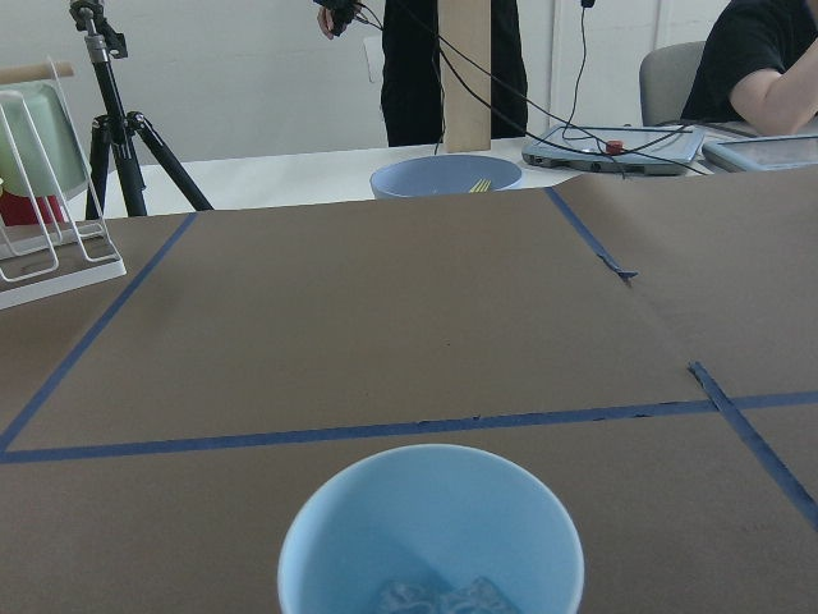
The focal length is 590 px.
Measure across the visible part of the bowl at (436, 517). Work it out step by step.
True size: about 8.5 cm
Edge pixels: (289, 528), (574, 528)
Size in the image = 574 - 289 = 285 px
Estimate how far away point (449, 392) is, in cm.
35.1
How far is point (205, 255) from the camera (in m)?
0.559
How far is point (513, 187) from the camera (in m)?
0.698
